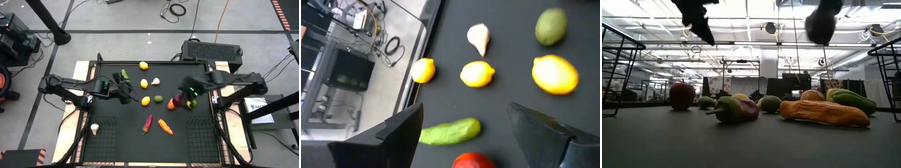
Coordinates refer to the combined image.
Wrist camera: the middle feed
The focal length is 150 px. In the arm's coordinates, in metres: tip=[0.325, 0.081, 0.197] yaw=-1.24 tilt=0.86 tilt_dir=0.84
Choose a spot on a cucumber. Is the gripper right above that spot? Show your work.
Cucumber: at (450, 130)
Spot straight below the gripper: (514, 131)
Offset right in the picture ≈ -0.112 m
Offset up in the picture ≈ 0.004 m
Picture right, in the arm's axes = (cos(yaw), sin(yaw)) = (cos(-1.24), sin(-1.24)) = (0.325, -0.946)
Picture up, in the arm's axes = (-sin(yaw), cos(yaw)) = (0.946, 0.325)
Move = offset right × picture right + offset up × picture up = -0.112 × (0.325, -0.946) + 0.004 × (0.946, 0.325) = (-0.033, 0.107) m
New position = tip + move = (0.325, 0.081) + (-0.033, 0.107) = (0.292, 0.188) m
Length of the move = √((-0.033)² + 0.107²) = 0.112 m
Lined up (within 0.02 m)? 0.112 ≥ 0.02, so no
